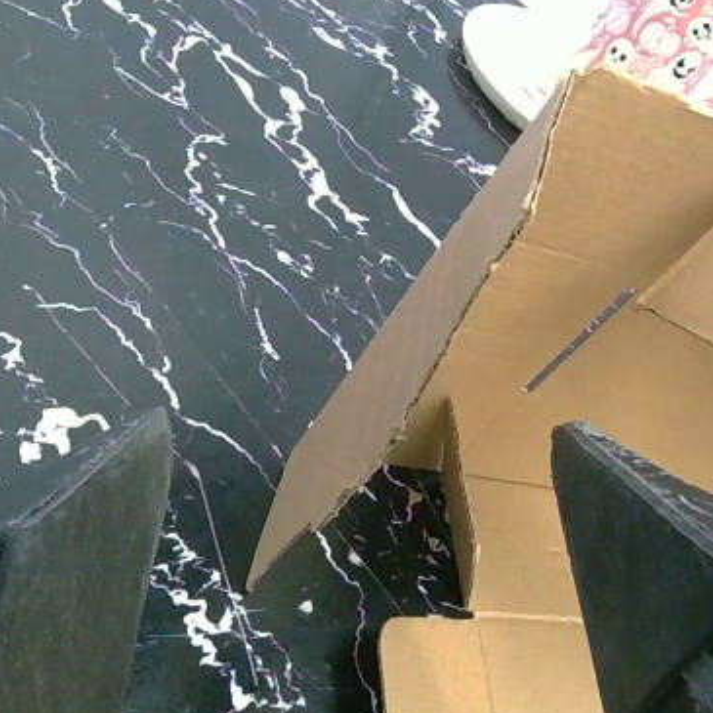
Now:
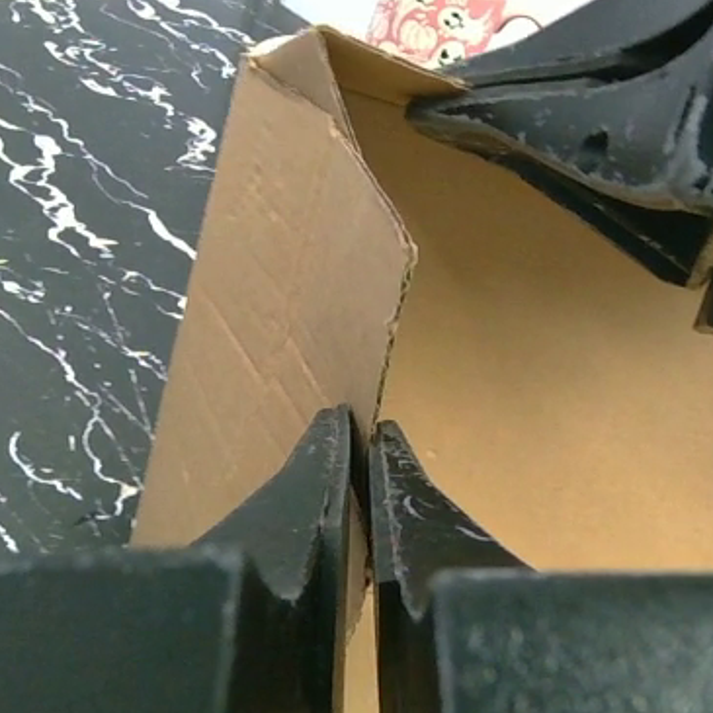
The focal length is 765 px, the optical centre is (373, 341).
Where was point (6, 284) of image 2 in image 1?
[279, 253]
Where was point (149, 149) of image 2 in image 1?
[382, 116]
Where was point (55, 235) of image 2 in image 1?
[314, 203]
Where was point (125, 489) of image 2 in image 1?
[413, 495]
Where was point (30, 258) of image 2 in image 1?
[295, 227]
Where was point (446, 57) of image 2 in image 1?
[681, 66]
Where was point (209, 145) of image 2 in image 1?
[435, 119]
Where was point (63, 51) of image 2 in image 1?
out of view
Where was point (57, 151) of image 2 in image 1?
[302, 107]
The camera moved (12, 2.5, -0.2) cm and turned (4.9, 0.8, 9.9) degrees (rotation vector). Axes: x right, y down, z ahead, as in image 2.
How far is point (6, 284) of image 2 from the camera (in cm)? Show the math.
Match in image 1: (279, 253)
Lens distortion: small
Without the rotation = (279, 253) rotated by (-4.9, -0.8, -9.9) degrees = (261, 337)
Parallax in x = 261 - 6 = 255 px
Pixels from centre = 261 - 373 = -112 px
Depth = (focal length × move right - pixels from centre × move ahead) / parallax = (765 × 12 - (-112) × (-0.2)) / 255 = (9180 - 22.4) / 255 = 9157.6 / 255 = 35.9 cm
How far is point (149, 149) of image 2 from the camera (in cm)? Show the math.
Match in image 1: (382, 116)
Lens distortion: small
Without the rotation = (382, 116) rotated by (-4.9, -0.8, -9.9) degrees = (339, 188)
Parallax in x = 339 - 149 = 190 px
Pixels from centre = 339 - 373 = -34 px
Depth = (focal length × move right - pixels from centre × move ahead) / parallax = (765 × 12 - (-34) × (-0.2)) / 190 = (9180 - 6.8) / 190 = 9173.2 / 190 = 48.3 cm
